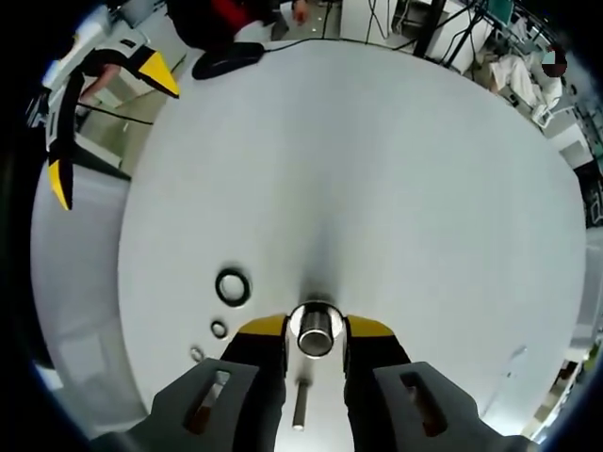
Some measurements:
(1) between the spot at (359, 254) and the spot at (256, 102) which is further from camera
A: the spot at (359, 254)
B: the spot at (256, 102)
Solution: B
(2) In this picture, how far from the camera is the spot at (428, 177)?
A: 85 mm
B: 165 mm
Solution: B
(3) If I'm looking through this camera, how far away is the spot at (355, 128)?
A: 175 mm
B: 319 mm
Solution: A
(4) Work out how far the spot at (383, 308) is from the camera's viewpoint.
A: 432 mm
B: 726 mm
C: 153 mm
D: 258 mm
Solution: C
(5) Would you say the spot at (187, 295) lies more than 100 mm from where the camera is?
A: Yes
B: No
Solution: A
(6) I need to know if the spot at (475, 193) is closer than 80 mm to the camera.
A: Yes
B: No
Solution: B
